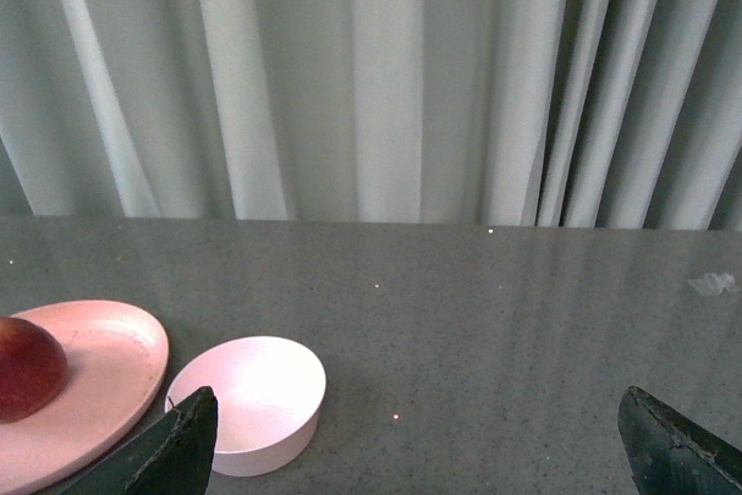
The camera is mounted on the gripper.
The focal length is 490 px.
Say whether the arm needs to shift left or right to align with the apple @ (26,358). left
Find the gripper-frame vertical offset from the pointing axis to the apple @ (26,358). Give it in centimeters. down 17.3
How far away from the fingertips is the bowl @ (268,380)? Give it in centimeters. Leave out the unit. 35.3
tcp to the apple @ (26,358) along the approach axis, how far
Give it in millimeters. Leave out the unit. 233
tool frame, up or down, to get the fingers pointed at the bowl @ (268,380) down
